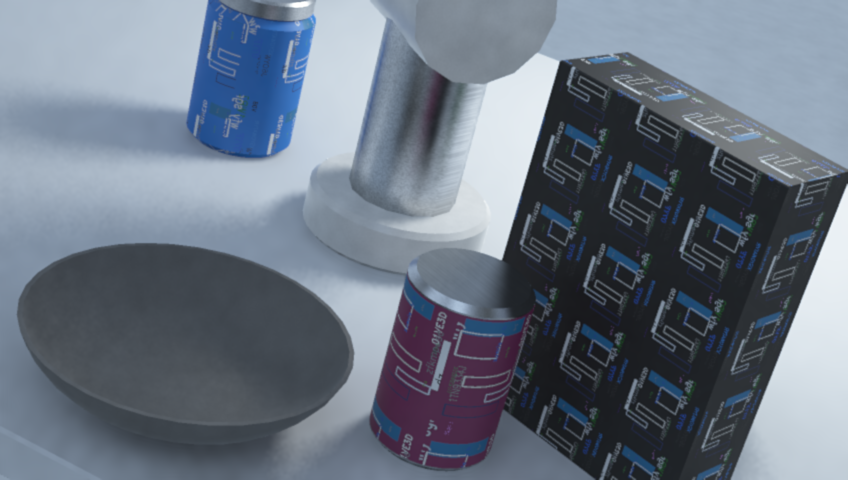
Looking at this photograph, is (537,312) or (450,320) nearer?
(450,320)

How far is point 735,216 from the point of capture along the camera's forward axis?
2.646 feet

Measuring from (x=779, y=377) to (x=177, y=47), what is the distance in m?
0.609

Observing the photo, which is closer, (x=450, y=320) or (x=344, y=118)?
(x=450, y=320)

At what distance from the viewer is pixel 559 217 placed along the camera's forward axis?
894 millimetres

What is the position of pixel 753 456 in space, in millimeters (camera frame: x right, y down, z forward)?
(209, 137, 973)

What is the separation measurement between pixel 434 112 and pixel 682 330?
282 millimetres

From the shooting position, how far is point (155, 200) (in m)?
1.092

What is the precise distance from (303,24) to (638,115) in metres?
0.388

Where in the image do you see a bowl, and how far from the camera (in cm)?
[184, 342], 92.8 cm

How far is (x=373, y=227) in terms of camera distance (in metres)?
1.061

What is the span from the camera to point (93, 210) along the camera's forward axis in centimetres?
105.7

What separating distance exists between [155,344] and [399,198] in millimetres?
234

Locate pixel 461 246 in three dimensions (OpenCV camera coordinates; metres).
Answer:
(0.026, 0.005, 1.083)

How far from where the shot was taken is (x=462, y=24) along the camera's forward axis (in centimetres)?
100.1

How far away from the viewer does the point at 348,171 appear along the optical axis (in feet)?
3.697

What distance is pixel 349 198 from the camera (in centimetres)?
108.7
